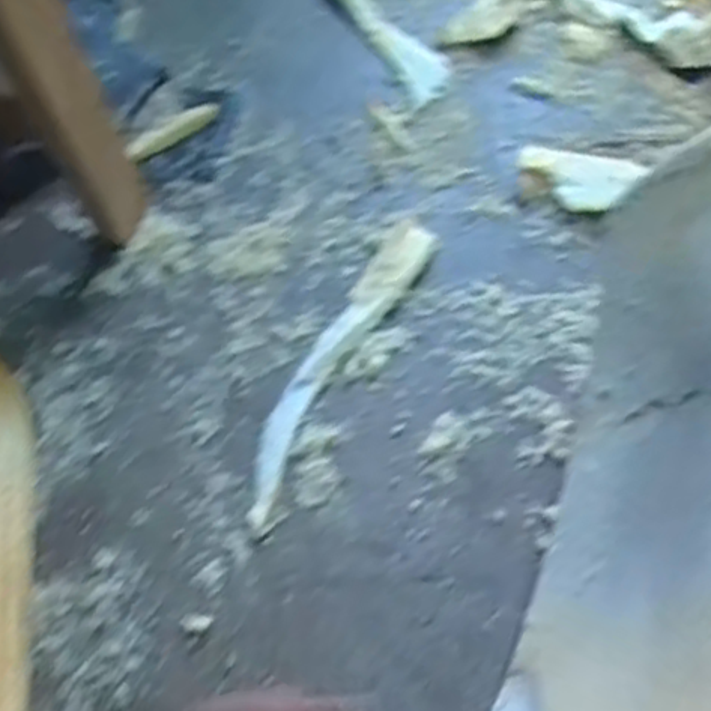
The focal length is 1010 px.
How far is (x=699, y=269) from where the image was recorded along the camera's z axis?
19.59 inches

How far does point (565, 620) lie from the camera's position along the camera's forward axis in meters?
0.52

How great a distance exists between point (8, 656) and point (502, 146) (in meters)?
0.55

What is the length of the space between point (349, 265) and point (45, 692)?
1.256 feet

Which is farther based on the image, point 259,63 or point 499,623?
point 259,63

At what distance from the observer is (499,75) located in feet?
2.97

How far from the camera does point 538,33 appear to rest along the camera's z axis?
934mm

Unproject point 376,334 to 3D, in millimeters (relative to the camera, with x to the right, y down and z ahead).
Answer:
(16, -16, 762)

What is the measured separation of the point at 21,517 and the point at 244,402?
17.3 centimetres

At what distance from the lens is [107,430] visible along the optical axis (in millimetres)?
723

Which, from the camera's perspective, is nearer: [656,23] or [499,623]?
[499,623]

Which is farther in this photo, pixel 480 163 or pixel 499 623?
pixel 480 163

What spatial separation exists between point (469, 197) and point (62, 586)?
441mm

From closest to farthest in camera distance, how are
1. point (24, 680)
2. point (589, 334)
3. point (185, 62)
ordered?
point (24, 680) < point (589, 334) < point (185, 62)

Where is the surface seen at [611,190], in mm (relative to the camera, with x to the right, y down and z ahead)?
(203, -132, 812)

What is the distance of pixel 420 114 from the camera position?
2.919 ft

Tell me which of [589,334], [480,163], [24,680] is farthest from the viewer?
[480,163]

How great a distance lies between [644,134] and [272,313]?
1.149 feet

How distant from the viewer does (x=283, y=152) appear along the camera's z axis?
872mm

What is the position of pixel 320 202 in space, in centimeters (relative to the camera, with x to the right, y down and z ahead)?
(-2.9, -12.8, 84.7)

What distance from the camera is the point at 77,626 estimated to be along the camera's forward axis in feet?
2.09

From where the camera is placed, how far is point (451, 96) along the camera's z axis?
899 millimetres
